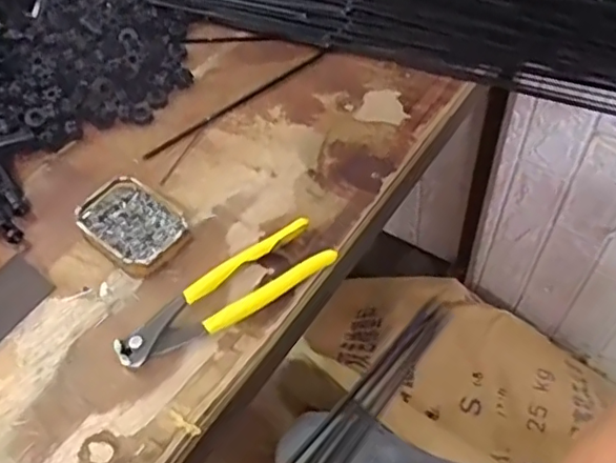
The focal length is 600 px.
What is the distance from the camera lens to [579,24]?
0.53 metres

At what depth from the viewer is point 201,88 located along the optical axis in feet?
1.90

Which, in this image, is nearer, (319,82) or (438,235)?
(319,82)

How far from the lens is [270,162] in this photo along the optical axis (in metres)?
0.52

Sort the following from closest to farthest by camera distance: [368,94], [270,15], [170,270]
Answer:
[170,270]
[368,94]
[270,15]

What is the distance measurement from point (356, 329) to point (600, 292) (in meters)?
0.38

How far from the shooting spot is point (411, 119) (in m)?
0.53

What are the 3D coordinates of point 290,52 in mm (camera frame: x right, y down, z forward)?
(-17, -178, 593)

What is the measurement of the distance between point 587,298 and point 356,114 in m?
0.60

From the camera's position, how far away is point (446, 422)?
930 mm

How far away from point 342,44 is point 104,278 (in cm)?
31.5

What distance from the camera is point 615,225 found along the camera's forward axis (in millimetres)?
817

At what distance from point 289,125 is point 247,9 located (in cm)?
16.5

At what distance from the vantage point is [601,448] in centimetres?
30.4

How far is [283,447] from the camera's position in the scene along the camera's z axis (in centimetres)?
61.3

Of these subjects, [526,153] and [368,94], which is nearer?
[368,94]

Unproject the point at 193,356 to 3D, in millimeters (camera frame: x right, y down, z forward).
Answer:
(-79, 86, 412)

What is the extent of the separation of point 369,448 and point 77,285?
311mm

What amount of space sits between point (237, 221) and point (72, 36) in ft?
0.89

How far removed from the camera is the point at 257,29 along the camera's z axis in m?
0.61

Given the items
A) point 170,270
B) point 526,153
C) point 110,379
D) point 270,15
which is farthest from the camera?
point 526,153

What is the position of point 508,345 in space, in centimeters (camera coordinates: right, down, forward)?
(32.9, 18.7, 98.2)

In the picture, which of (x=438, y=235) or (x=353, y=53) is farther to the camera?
(x=438, y=235)
